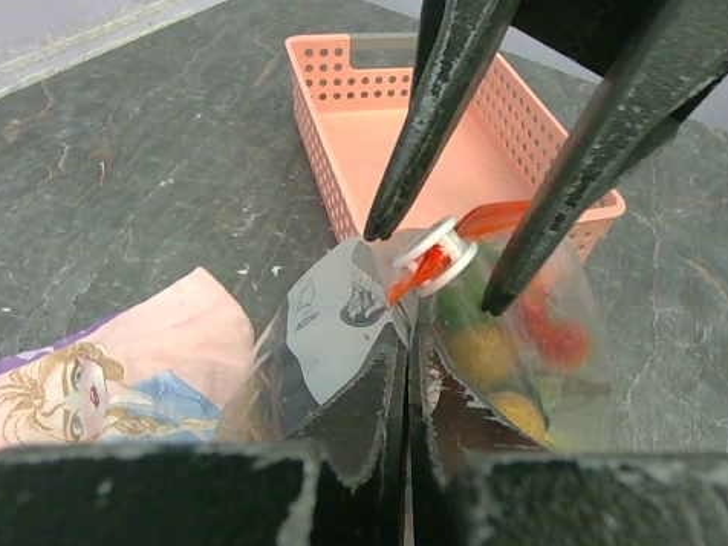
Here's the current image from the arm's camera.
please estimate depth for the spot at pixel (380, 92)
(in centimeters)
61.8

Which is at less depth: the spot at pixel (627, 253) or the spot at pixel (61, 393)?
spot at pixel (61, 393)

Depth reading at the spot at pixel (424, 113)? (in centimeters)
11.1

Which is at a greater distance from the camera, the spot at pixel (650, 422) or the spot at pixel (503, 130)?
spot at pixel (503, 130)

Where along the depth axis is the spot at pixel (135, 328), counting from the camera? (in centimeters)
39.7

